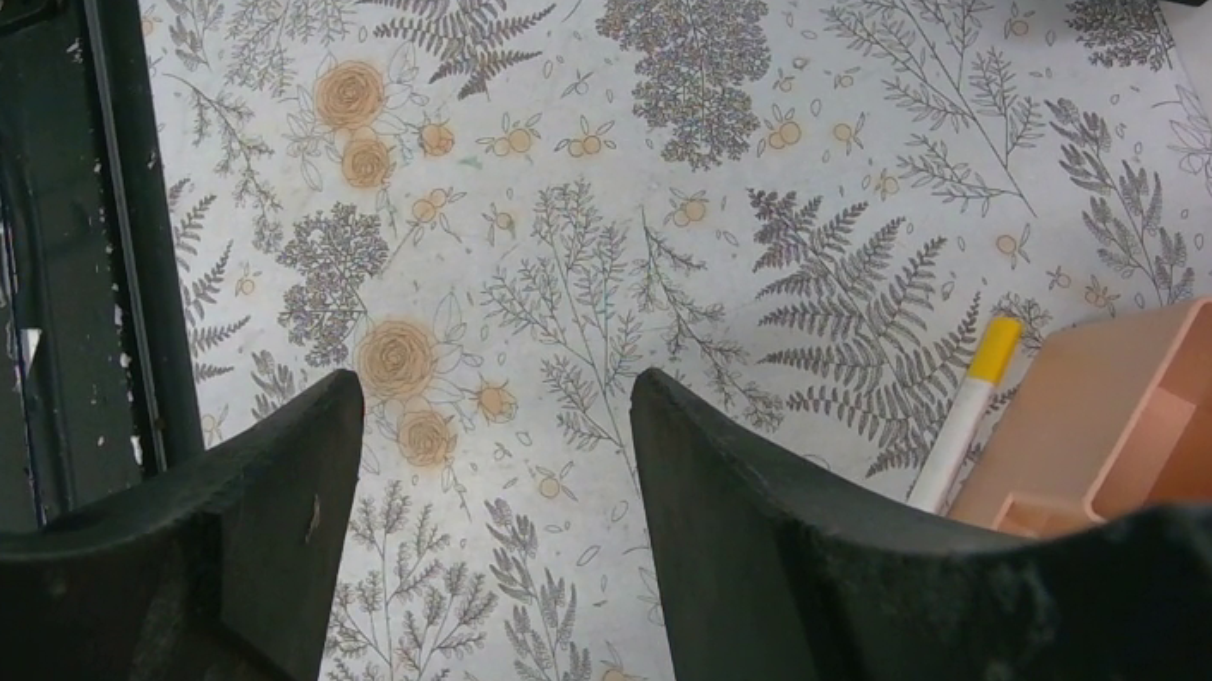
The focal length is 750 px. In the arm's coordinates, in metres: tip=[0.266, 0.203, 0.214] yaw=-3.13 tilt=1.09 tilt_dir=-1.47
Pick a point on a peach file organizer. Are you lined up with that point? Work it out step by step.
Peach file organizer: pixel (1101, 448)
Spot straight below the gripper: (573, 423)
Offset right in the image ≈ 0.180 m
Offset up in the image ≈ -0.013 m
Image right, in the arm's axes = (cos(yaw), sin(yaw)) = (cos(-3.13), sin(-3.13)) = (-1.000, -0.012)
Image up, in the arm's axes = (-sin(yaw), cos(yaw)) = (0.012, -1.000)
Move = offset right · image right + offset up · image up = 0.180 · (-1.000, -0.012) + (-0.013) · (0.012, -1.000) = (-0.180, 0.011) m
Target = tip + move = (0.266, 0.203) + (-0.180, 0.011) = (0.086, 0.214) m
Length of the move = √((-0.180)² + 0.011²) = 0.180 m
Lined up (within 0.02 m)? 0.180 ≥ 0.02, so no
